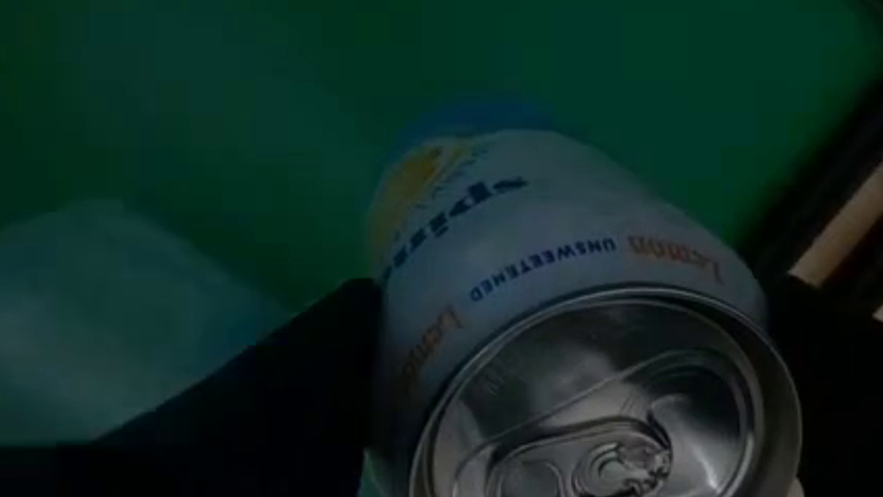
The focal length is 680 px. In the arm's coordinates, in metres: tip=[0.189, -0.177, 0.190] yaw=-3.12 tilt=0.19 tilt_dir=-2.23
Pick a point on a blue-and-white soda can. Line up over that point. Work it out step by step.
Blue-and-white soda can: at (549, 263)
Spot straight below the gripper: (558, 305)
Gap right in the picture ≈ -0.006 m
Gap up in the picture ≈ 0.013 m
Picture right, in the arm's axes = (cos(yaw), sin(yaw)) = (cos(-3.12), sin(-3.12)) = (-1.000, -0.022)
Picture up, in the arm's axes = (-sin(yaw), cos(yaw)) = (0.022, -1.000)
Move = gap right × picture right + gap up × picture up = -0.006 × (-1.000, -0.022) + 0.013 × (0.022, -1.000) = (0.006, -0.013) m
New position = tip + move = (0.189, -0.177) + (0.006, -0.013) = (0.195, -0.190) m
Distance to move = √(0.006² + (-0.013)²) = 0.014 m
Lined up already (within 0.02 m)? 0.014 < 0.02, so yes
